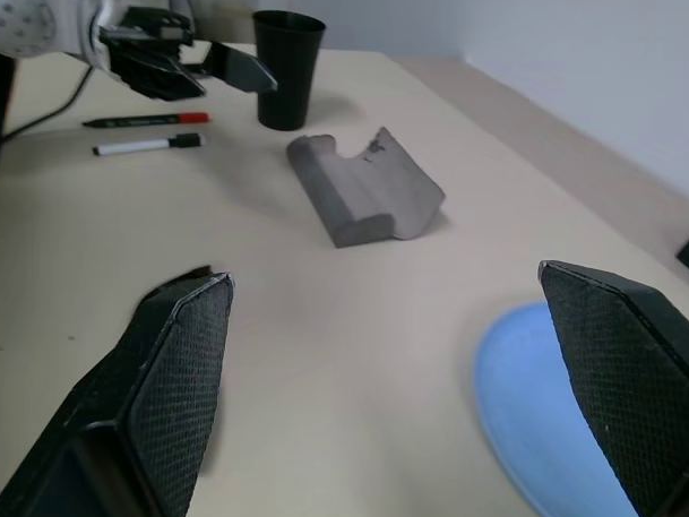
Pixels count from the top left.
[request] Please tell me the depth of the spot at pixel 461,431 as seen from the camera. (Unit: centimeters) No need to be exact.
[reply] Roughly 27 cm from the viewpoint.
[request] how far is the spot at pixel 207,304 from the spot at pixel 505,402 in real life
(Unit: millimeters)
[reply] About 250 mm apart.
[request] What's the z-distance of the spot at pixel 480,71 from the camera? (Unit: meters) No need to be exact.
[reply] I'd estimate 0.87 m.
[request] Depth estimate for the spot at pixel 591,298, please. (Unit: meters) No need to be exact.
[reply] About 0.08 m.
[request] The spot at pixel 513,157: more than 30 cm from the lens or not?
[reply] yes
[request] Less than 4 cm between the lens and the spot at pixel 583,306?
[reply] no
